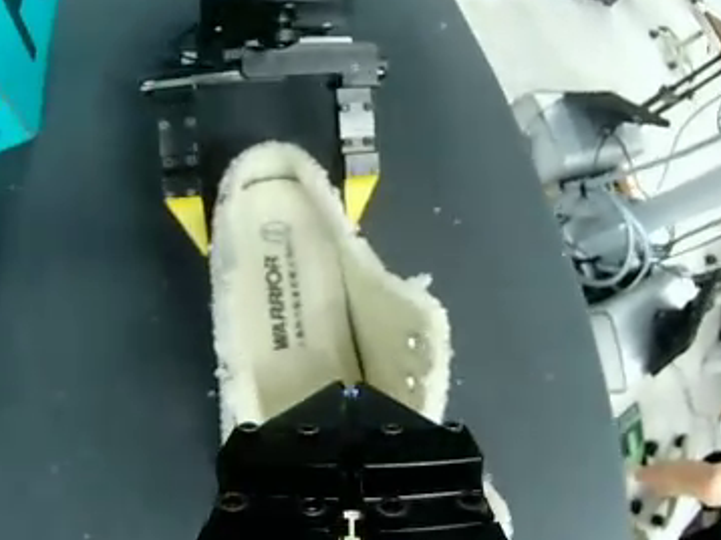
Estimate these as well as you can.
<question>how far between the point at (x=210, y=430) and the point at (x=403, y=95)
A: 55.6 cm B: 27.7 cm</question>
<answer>B</answer>
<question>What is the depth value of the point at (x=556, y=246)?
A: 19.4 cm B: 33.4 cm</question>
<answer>B</answer>
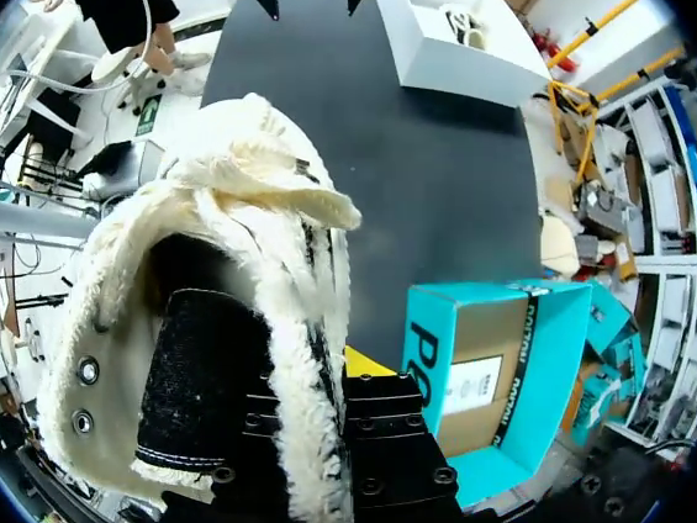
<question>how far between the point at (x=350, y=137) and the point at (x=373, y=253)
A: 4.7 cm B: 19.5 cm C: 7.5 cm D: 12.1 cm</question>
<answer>B</answer>
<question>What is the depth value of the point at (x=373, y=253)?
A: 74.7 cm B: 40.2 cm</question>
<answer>B</answer>
